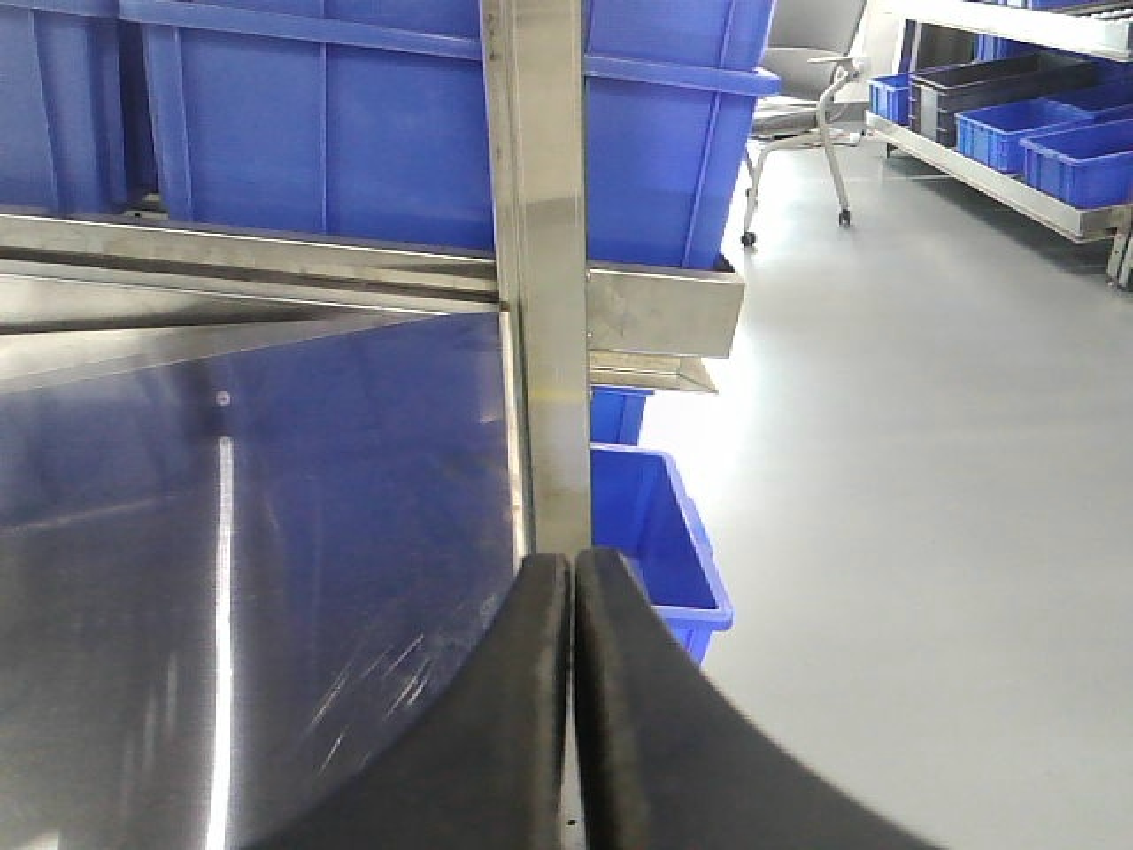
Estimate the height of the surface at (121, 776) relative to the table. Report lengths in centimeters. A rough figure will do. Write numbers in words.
zero centimetres

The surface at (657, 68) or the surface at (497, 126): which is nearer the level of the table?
the surface at (497, 126)

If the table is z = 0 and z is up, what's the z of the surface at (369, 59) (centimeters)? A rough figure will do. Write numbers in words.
sixteen centimetres

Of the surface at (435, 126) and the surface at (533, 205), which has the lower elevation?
the surface at (533, 205)

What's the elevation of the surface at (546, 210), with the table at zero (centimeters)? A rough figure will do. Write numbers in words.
eight centimetres

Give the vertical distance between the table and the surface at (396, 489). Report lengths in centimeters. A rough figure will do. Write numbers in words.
zero centimetres

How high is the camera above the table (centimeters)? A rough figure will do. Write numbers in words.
twenty-three centimetres

